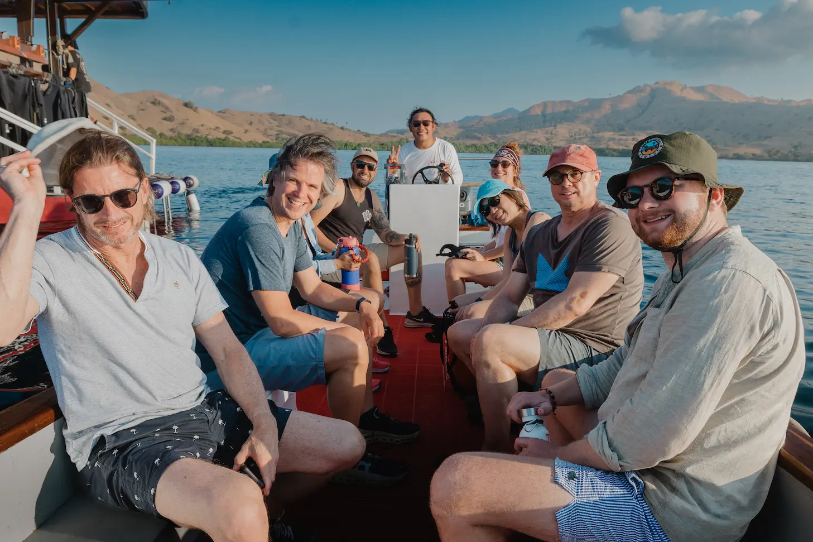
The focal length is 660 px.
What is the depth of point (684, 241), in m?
1.50
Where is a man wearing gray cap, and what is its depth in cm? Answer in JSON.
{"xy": [359, 219], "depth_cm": 390.5}
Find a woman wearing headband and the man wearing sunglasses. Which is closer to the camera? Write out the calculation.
Woman wearing headband: at (491, 252), depth ≈ 367.2 cm
Man wearing sunglasses: at (561, 294), depth ≈ 214.4 cm
Depths: 214.4 < 367.2
Closer to the camera: man wearing sunglasses
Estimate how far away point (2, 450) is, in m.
1.43
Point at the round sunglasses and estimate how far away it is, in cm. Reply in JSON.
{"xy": [655, 190], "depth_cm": 153.6}
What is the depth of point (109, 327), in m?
1.58
